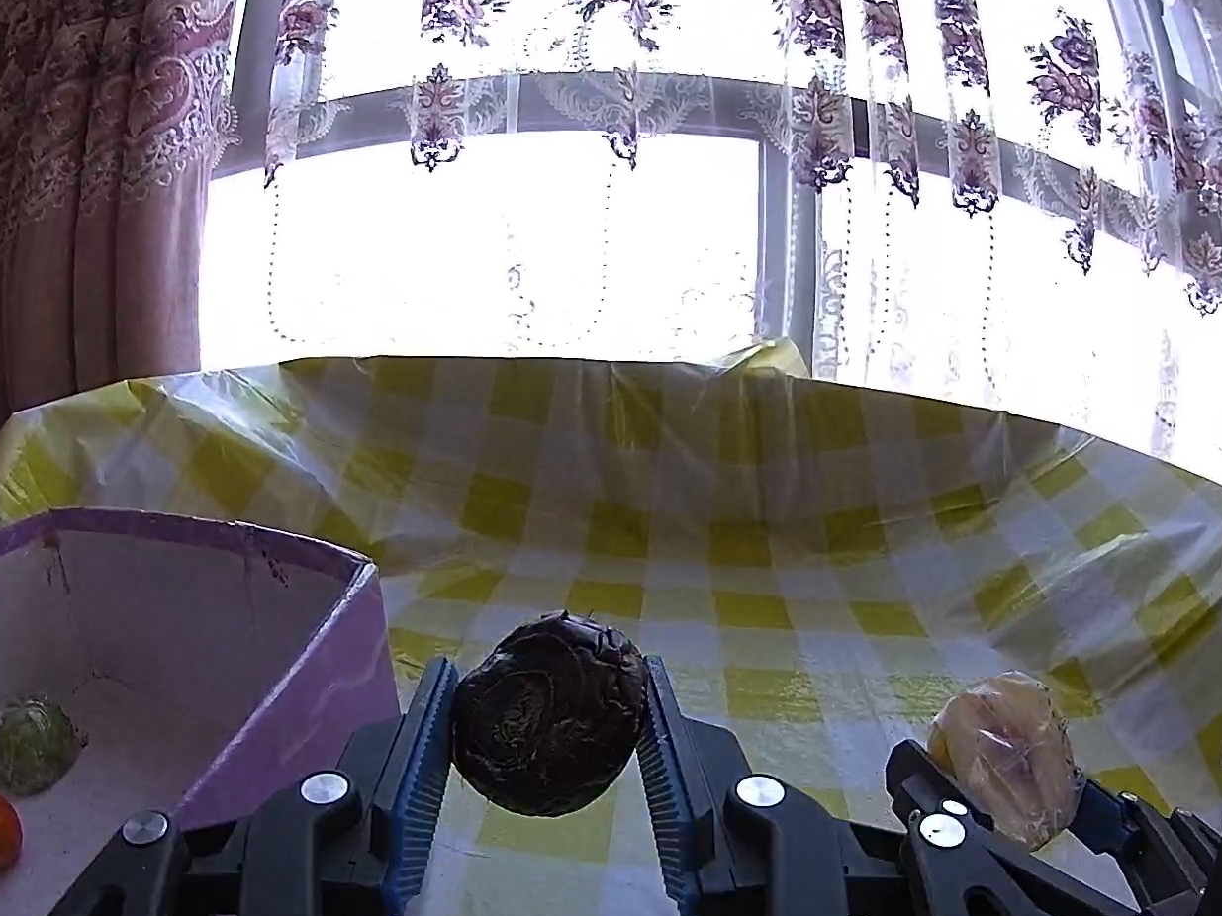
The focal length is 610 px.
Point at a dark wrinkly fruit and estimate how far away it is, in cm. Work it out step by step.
Location: (547, 726)
Opposite edges: (476, 792), (628, 640)
Size in pixels = √((628 − 476)² + (792 − 640)²) = 215 px
Physical size ≈ 4.2 cm
Distance = focal length × physical size ÷ size in pixels = 610 × 4.2 ÷ 215 = 11.9 cm
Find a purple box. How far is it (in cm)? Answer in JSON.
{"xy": [310, 711], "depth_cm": 16.1}
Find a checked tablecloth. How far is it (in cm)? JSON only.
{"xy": [745, 563], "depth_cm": 53.2}
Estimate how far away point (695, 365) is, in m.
0.535
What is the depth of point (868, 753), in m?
0.286
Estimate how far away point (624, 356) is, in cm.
60.1
